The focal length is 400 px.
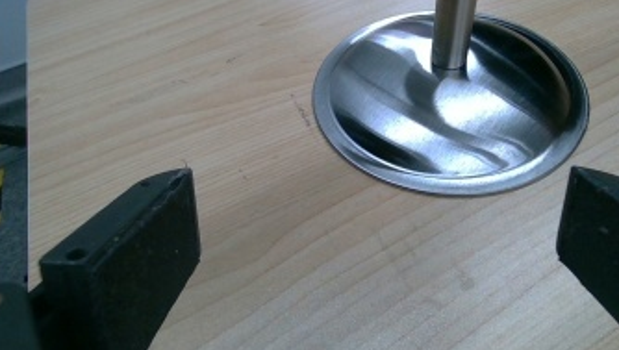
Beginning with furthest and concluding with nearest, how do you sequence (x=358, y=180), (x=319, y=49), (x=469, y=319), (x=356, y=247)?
1. (x=319, y=49)
2. (x=358, y=180)
3. (x=356, y=247)
4. (x=469, y=319)

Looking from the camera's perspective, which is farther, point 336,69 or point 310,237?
point 336,69

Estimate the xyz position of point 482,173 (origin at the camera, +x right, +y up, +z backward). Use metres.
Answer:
(0.079, 0.001, -0.177)

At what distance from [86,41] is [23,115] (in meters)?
1.159

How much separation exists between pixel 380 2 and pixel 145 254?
25.7 centimetres

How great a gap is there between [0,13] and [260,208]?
1.341m

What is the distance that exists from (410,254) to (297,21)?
0.615 ft

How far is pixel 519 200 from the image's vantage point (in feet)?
0.560

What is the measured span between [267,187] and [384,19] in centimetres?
14.0

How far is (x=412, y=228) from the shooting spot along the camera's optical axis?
0.171 meters

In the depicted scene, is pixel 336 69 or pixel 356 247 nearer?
pixel 356 247

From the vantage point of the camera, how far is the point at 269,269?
0.562 ft

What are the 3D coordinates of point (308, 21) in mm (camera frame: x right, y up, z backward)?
(0, 107, -276)

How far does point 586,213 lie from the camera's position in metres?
0.073

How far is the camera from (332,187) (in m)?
0.191

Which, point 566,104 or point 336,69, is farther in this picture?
point 336,69

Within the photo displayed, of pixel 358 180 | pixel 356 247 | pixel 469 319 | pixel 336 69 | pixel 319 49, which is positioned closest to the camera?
pixel 469 319

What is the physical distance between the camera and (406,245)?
0.168 meters

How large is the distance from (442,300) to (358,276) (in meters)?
0.033

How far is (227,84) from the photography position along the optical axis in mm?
249

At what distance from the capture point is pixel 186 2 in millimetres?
316

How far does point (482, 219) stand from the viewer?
6.63 inches

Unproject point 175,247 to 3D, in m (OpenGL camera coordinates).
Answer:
(-0.027, -0.015, -0.084)
